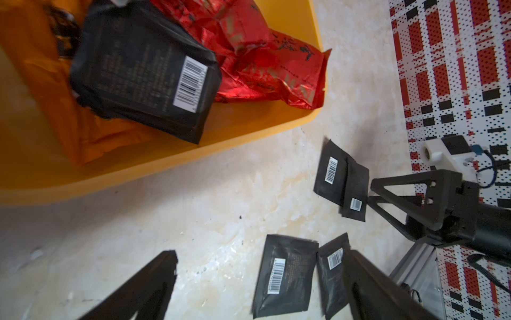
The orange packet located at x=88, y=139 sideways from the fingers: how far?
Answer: Probably 10.9 centimetres to the left.
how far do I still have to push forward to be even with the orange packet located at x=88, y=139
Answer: I'd say 4.6 centimetres.
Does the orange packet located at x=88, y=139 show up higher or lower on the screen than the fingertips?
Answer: The orange packet located at x=88, y=139 is higher in the 2D image.
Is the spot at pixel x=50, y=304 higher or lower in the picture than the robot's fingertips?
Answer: The spot at pixel x=50, y=304 is lower in the picture.
